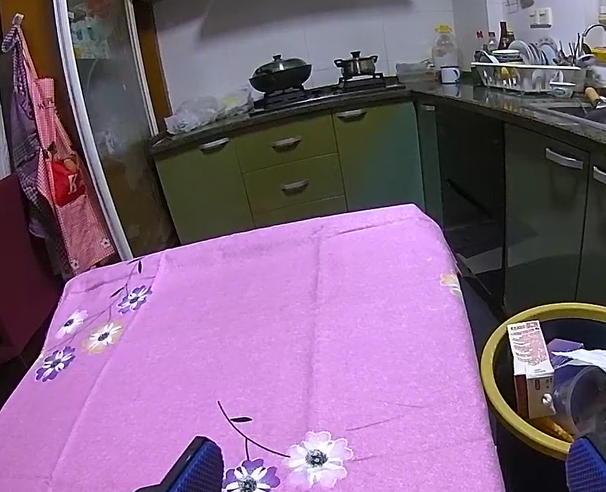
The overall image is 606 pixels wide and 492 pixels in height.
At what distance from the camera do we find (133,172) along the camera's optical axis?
5.837ft

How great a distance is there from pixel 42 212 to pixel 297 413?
1.418 metres

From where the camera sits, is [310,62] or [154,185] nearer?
[154,185]

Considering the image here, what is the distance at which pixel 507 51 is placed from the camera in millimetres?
1559

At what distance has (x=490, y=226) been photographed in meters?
1.390

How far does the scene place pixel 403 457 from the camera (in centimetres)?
28.4

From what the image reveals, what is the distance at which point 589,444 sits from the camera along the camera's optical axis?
0.266 ft

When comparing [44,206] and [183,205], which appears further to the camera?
[183,205]

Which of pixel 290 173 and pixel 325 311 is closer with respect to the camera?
pixel 325 311

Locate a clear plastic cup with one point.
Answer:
[593, 396]

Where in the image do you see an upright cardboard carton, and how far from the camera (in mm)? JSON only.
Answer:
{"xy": [533, 368], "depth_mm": 343}

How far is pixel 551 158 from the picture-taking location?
88.4cm

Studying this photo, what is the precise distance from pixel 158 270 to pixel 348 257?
32.8 centimetres

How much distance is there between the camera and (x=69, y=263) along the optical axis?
143.7 centimetres

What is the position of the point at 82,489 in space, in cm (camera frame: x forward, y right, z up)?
(32.4, -23.0, -21.6)

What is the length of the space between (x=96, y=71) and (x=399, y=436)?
5.818 feet

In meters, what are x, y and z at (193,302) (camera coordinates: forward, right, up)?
(0.586, -0.157, -0.074)

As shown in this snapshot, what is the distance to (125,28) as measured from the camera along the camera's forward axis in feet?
6.004

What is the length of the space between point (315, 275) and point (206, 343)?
170 mm
